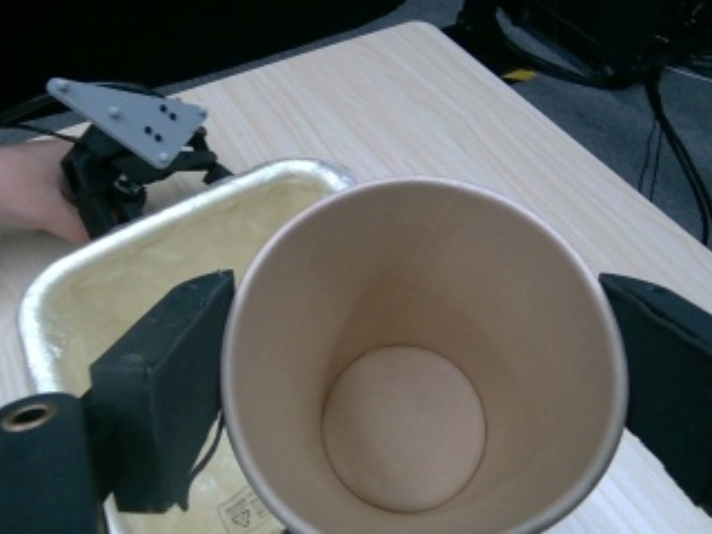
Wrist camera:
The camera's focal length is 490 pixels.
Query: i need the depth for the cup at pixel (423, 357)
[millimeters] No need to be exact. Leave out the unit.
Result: 160
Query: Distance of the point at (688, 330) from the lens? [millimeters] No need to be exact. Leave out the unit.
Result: 69
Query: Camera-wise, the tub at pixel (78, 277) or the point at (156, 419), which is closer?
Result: point at (156, 419)
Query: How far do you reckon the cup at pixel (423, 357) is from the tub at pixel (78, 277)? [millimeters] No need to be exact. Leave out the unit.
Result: 159
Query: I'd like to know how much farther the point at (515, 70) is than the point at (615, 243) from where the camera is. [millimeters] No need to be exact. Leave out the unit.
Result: 1216
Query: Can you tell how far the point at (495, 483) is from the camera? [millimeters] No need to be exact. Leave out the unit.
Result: 98
